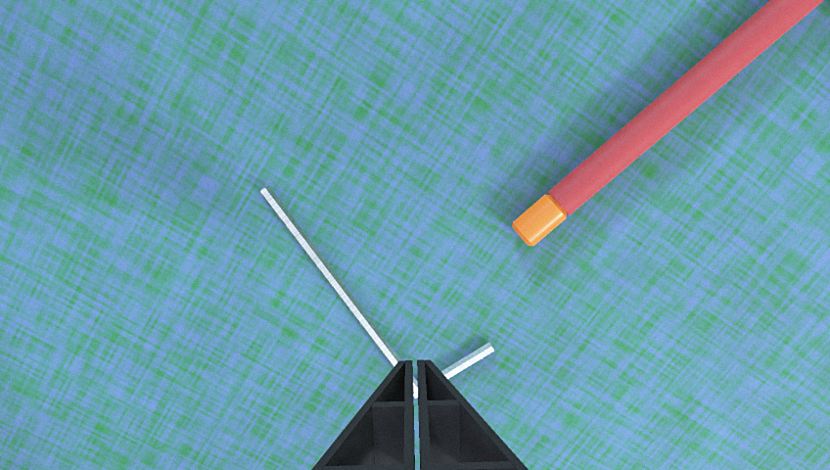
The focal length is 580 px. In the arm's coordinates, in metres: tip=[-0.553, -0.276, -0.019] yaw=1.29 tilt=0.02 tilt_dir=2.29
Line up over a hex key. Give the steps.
Hex key: pixel (349, 298)
Spot straight below the gripper: (412, 320)
Offset right in the image ~ -0.018 m
Offset up in the image ~ 0.009 m
Image right, in the arm's axes = (cos(yaw), sin(yaw)) = (cos(1.29), sin(1.29)) = (0.277, 0.961)
Image up, in the arm's axes = (-sin(yaw), cos(yaw)) = (-0.961, 0.277)
Move = offset right * image right + offset up * image up = -0.018 * (0.277, 0.961) + 0.009 * (-0.961, 0.277) = (-0.014, -0.015) m
Goal = tip + move = (-0.553, -0.276) + (-0.014, -0.015) = (-0.567, -0.291) m
Distance to move = sqrt((-0.014)**2 + (-0.015)**2) = 0.021 m
Already lined up (within 0.02 m)? 0.021 >= 0.02, so no
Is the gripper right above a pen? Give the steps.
Pen: pixel (662, 116)
Spot straight below the gripper: (412, 320)
Offset right in the image ~ 0.066 m
Offset up in the image ~ 0.060 m
Image right, in the arm's axes = (cos(yaw), sin(yaw)) = (cos(1.29), sin(1.29)) = (0.277, 0.961)
Image up, in the arm's axes = (-sin(yaw), cos(yaw)) = (-0.961, 0.277)
Move = offset right * image right + offset up * image up = 0.066 * (0.277, 0.961) + 0.060 * (-0.961, 0.277) = (-0.039, 0.080) m
Goal = tip + move = (-0.553, -0.276) + (-0.039, 0.080) = (-0.592, -0.196) m
Distance to move = sqrt((-0.039)**2 + 0.080**2) = 0.089 m
Lined up (within 0.02 m)? 0.089 >= 0.02, so no
